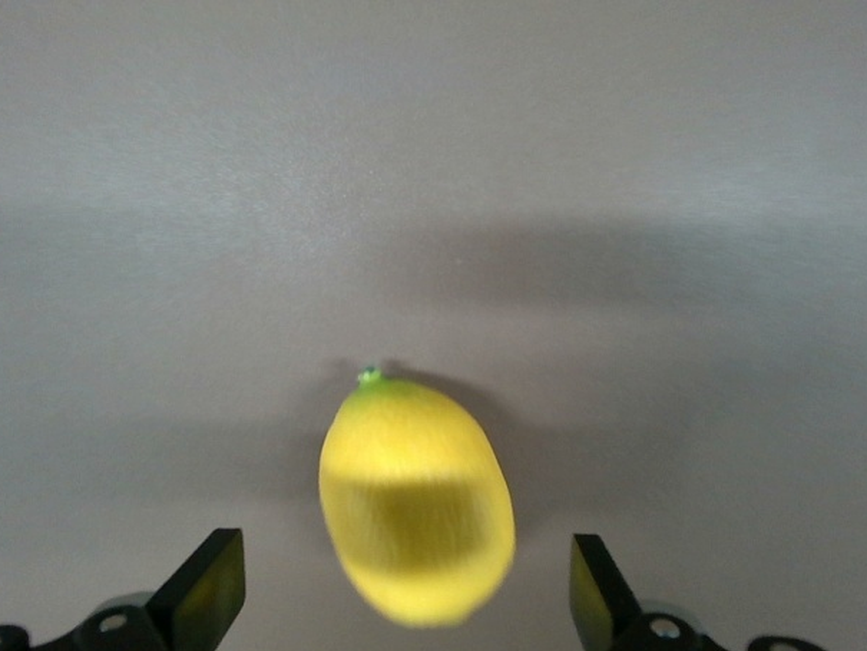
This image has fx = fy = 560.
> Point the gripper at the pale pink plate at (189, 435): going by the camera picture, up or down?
pale pink plate not found
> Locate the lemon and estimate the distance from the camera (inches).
(417, 501), 7 inches
